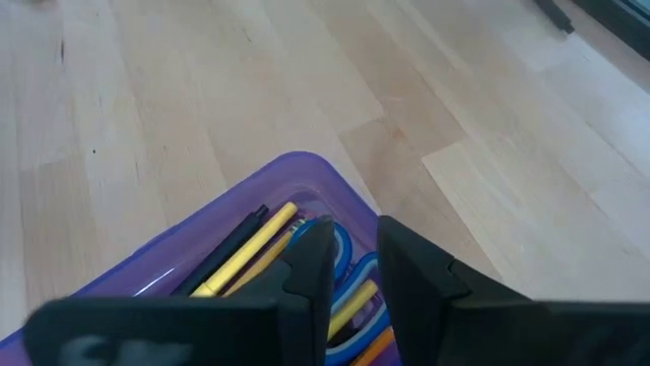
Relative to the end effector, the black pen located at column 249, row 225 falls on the left.
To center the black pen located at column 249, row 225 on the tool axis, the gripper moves 62 millimetres left and 47 millimetres down.
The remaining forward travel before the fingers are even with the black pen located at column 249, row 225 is 100 millimetres.
